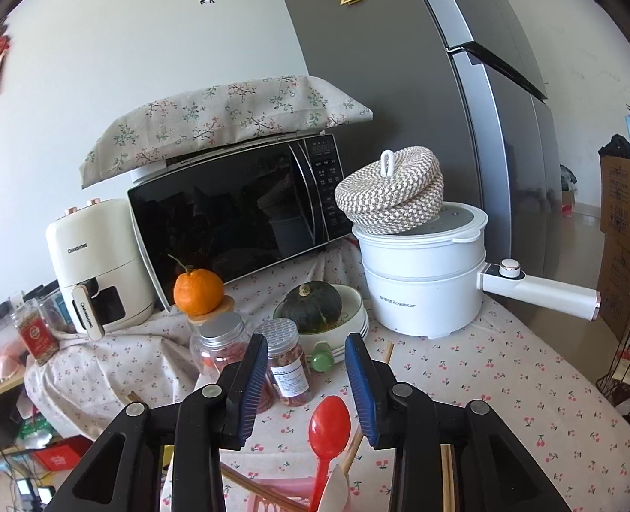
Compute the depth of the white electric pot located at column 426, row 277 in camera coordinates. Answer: 34.5 centimeters or so.
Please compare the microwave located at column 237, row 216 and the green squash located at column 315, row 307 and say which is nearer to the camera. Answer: It's the green squash.
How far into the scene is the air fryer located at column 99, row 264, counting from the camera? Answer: Approximately 41.3 centimeters.
